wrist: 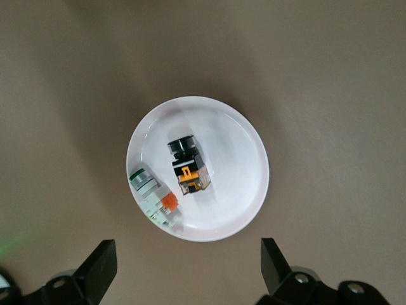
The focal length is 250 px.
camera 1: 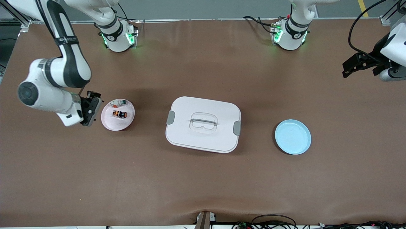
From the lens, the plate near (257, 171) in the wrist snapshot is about 29 centimeters away.
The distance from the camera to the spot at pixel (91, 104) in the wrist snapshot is 35 centimeters.
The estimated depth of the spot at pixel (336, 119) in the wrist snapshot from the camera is 27 centimeters.
